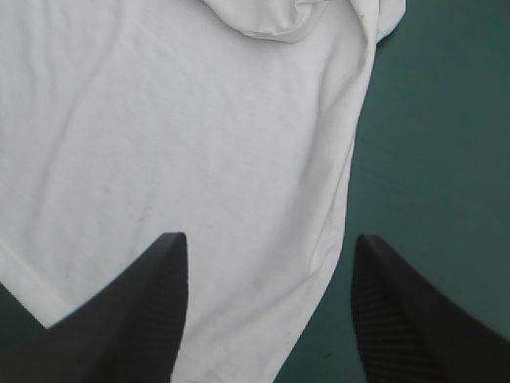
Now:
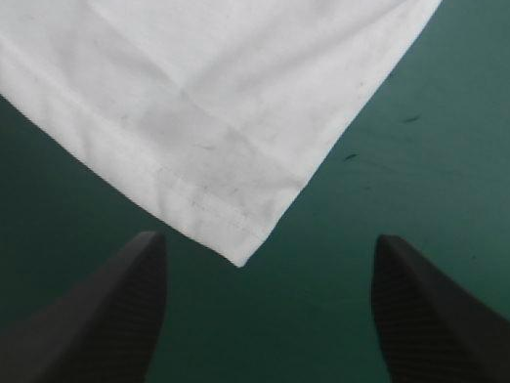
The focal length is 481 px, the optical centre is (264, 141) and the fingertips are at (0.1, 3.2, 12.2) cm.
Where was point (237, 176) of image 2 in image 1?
out of view
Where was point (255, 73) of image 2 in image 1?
[221, 330]
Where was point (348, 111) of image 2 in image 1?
[282, 352]
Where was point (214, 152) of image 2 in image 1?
out of view
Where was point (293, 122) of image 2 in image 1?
[247, 362]
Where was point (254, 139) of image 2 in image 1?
[222, 375]
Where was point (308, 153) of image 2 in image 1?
out of view
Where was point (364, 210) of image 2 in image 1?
out of view
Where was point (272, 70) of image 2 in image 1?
[231, 328]
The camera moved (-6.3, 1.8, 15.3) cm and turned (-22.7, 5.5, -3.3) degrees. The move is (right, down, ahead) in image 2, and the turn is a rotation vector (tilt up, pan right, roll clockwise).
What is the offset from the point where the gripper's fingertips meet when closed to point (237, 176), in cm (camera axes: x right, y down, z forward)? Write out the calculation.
In image 1: out of view, so can't triangulate
Depth ≈ 21.2 cm
Right of the camera = (x − centre x) × depth / focal length = (237 − 264) × 21.2 / 481 = -1.2 cm
Down from the camera = (y − centre y) × depth / focal length = (176 − 141) × 21.2 / 481 = 1.5 cm
Offset = (right, down, depth) − fingertips = (-1.2, 1.5, 21.2) − (0.1, 3.2, 12.2) = (-1.3, -1.7, 9.0) cm
If I closed now, would that point be between the fingertips? no
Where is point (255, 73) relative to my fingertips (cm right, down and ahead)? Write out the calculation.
In image 1: (221, 330)
Lens distortion: small
Corrected for the turn = (221, 330) rotated by (22.7, -5.5, 3.3) degrees = (173, 128)
Shift in x = 173 − 255 = -82 px
Pixels from centre = 173 − 264 = -91 px
Depth = (focal length × move right − pixels from centre × move ahead) / shift = (481 × (-6.3) − (-91) × 15.3) / (-82) = (-3030.3 − (-1392.3)) / (-82) = -1638 / (-82) = 20.0 cm
Right of the camera = (x − centre x) × depth / focal length = (255 − 264) × 20.0 / 481 = -0.4 cm
Down from the camera = (y − centre y) × depth / focal length = (73 − 141) × 20.0 / 481 = -2.8 cm
Offset = (right, down, depth) − fingertips = (-0.4, -2.8, 20.0) − (0.1, 3.2, 12.2) = (-0.5, -6.0, 7.8) cm
If I closed now, would that point be between the fingertips? no
